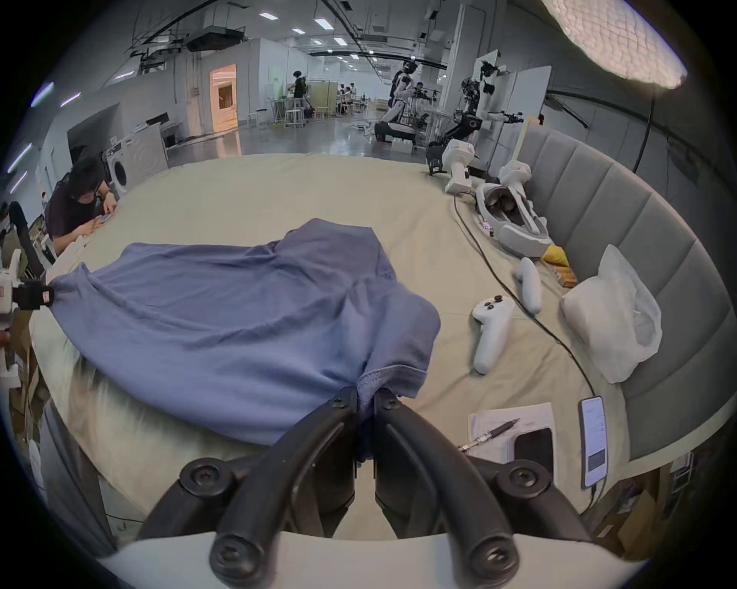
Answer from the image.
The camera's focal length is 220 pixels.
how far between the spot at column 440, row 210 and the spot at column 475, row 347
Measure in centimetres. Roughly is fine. 39cm
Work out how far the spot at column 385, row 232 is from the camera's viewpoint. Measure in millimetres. 428mm
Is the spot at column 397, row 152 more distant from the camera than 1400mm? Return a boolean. true
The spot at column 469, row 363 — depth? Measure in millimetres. 265mm
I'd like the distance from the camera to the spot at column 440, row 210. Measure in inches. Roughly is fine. 21in
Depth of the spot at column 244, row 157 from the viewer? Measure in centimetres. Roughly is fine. 76cm
